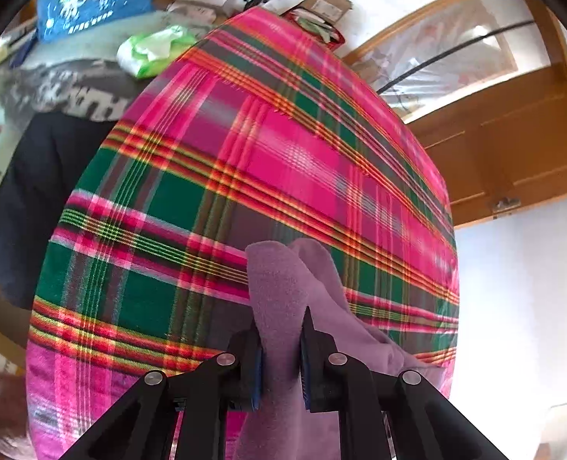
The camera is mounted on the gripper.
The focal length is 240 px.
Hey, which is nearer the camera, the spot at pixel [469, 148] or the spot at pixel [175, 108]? the spot at pixel [175, 108]
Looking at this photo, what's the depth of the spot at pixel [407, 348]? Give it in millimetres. About 292 mm from the camera.
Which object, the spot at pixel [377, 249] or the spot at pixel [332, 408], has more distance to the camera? The farther one is the spot at pixel [377, 249].
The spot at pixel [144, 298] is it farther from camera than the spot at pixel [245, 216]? no
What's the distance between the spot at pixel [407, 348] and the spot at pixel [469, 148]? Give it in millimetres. roughly 1456 mm
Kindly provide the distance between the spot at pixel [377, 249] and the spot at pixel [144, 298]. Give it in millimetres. Close to 269 mm.
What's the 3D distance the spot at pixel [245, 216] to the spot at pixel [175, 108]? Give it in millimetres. Best guess: 118 mm.
